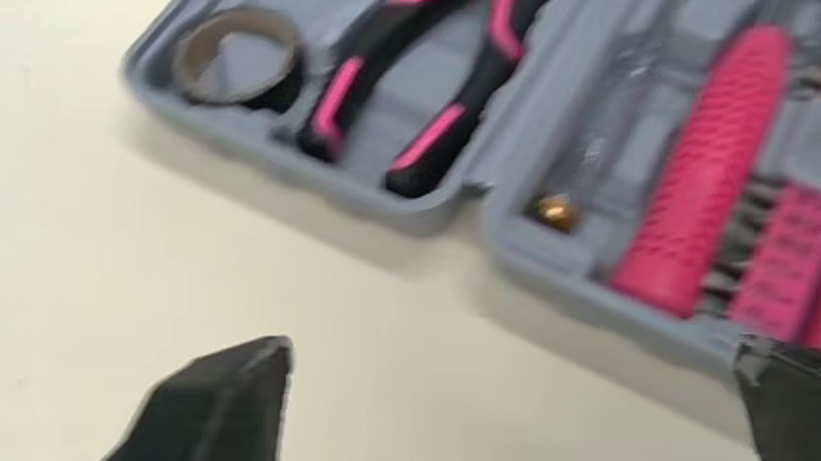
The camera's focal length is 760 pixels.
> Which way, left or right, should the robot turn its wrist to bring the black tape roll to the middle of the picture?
left
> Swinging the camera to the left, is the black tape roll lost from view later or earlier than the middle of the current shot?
later
